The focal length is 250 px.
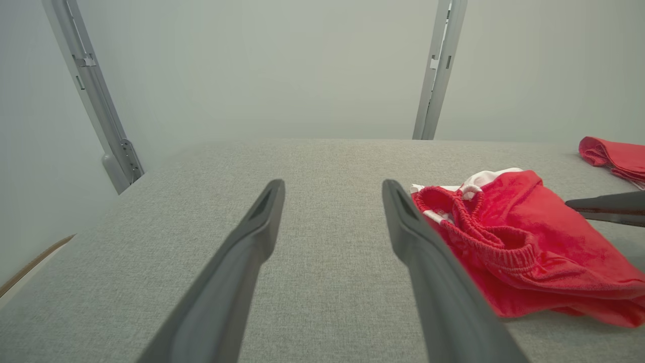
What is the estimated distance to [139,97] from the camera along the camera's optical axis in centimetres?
74.4

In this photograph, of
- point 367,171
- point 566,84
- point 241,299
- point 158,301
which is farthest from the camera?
point 566,84

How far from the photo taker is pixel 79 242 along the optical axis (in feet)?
0.902

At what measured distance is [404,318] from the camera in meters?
0.201

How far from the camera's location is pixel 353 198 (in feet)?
1.048

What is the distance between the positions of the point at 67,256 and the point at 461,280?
375 millimetres

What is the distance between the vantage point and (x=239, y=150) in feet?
1.508

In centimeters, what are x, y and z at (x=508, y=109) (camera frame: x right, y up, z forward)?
(58.1, 19.8, 75.9)

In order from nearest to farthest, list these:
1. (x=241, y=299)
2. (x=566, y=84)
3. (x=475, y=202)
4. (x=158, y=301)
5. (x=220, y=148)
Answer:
(x=241, y=299) → (x=158, y=301) → (x=475, y=202) → (x=220, y=148) → (x=566, y=84)

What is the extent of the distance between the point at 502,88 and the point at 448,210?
2.259 ft

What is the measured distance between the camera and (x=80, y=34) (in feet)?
2.061

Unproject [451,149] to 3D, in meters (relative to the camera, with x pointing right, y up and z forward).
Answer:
(0.239, 0.043, 0.457)

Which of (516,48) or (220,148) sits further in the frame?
(516,48)

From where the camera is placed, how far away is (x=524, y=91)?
28.72 inches

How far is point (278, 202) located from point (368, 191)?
25.0 centimetres

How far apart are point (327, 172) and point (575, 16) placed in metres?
0.834

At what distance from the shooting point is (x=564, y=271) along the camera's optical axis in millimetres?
167

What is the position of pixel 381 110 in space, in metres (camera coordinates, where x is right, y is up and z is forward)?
(0.181, 0.195, 0.769)

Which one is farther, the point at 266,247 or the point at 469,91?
the point at 469,91

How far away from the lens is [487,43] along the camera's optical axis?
665mm

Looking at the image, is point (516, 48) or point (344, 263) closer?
point (344, 263)

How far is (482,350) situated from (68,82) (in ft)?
2.910

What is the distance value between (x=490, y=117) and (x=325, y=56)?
1.809ft
